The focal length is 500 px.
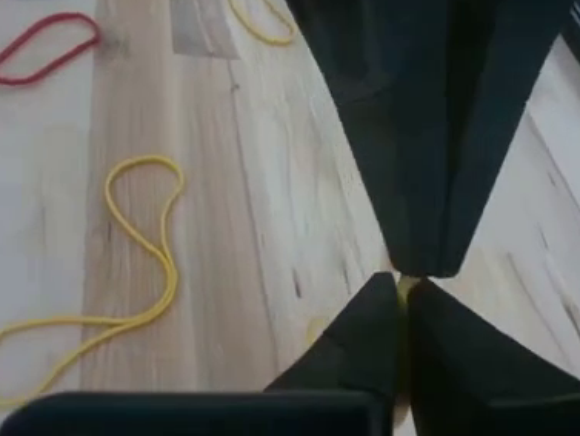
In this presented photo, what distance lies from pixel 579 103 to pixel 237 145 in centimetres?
30.0

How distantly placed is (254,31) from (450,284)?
209 millimetres

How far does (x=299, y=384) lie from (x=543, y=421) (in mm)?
28

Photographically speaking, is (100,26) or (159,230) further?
(100,26)

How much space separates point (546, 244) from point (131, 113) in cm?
25.9

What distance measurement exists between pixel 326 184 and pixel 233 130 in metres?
0.06

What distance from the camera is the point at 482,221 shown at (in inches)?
11.77

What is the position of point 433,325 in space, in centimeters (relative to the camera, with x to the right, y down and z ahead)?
(2.3, 1.7, 7.8)

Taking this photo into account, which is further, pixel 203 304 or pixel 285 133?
pixel 285 133

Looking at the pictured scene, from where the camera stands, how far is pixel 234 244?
9.92 inches

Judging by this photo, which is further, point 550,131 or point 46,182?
point 550,131

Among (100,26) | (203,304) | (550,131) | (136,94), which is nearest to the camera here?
(203,304)

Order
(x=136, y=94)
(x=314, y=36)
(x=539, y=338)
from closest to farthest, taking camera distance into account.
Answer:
(x=314, y=36) → (x=539, y=338) → (x=136, y=94)

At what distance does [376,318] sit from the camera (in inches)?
3.16

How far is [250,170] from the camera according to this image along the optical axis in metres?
0.28

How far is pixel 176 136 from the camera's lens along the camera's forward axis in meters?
0.28

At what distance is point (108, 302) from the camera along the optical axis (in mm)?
224

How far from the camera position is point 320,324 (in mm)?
241

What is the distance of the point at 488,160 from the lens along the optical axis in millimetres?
86

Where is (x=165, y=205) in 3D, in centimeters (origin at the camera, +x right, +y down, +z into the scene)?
(-6.0, -0.6, 25.4)

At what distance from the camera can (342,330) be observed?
76mm

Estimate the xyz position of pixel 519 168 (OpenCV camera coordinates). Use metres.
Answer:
(0.160, -0.034, 0.333)

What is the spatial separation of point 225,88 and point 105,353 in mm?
165
